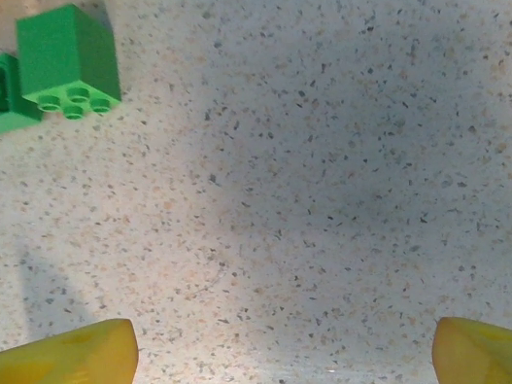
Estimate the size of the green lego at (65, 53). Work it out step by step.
True span ≈ 5.1 cm
Opposite edges: (60, 7), (74, 117)
Apparent span = √((74 - 60)² + (117 - 7)²) = 111 px
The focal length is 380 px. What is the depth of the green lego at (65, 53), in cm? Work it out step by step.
Depth = focal length · true span / apparent span = 380 · 5.1 / 111 = 17.5 cm
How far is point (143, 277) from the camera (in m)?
0.190
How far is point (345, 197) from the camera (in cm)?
17.4
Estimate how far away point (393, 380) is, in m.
0.164
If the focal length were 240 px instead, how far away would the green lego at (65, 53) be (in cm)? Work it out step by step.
Depth = focal length · true span / apparent span = 240 · 5.1 / 111 = 11.0 cm
